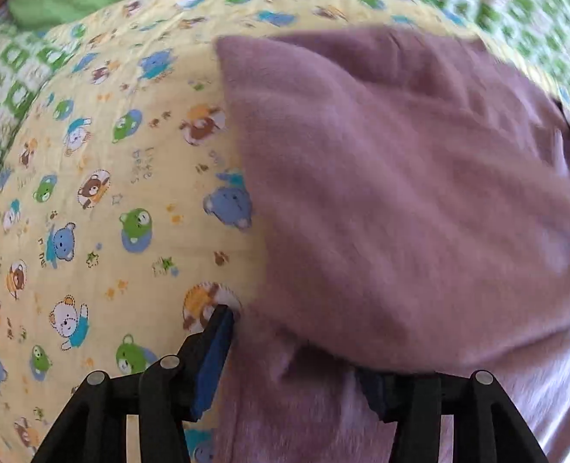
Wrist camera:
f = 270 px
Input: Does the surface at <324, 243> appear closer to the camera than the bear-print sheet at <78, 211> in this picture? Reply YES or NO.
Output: YES.
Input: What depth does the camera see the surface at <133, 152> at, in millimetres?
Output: The camera is 152 millimetres from the surface at <133, 152>.
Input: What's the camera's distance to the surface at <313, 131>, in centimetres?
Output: It's 11.1 centimetres away.
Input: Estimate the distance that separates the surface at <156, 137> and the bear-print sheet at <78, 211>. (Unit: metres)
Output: Straight line: 0.074 metres.
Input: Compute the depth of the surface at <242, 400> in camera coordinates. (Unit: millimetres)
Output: That's 97 millimetres.
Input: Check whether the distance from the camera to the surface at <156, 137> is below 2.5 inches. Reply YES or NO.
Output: NO.
